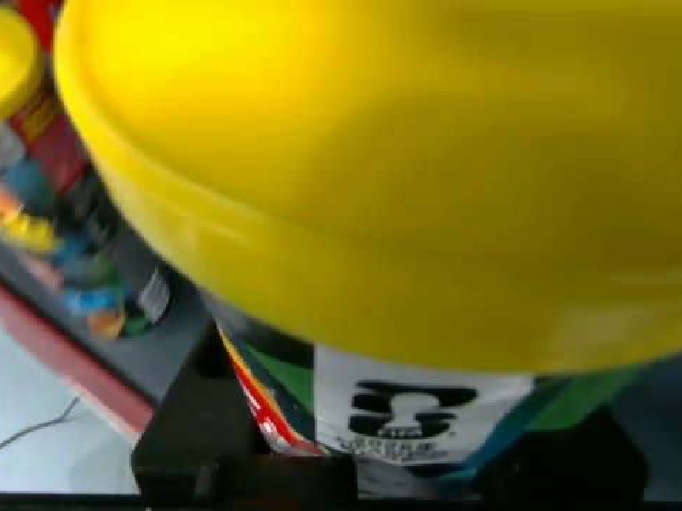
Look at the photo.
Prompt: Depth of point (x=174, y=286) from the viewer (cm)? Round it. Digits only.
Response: 35

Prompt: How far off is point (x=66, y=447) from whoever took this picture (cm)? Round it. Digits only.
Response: 109

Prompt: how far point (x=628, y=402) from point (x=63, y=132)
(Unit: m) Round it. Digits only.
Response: 0.35

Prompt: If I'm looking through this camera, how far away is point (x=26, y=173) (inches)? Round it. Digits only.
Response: 7

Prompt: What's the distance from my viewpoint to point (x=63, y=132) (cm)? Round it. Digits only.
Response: 18

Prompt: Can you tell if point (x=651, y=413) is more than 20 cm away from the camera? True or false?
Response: true

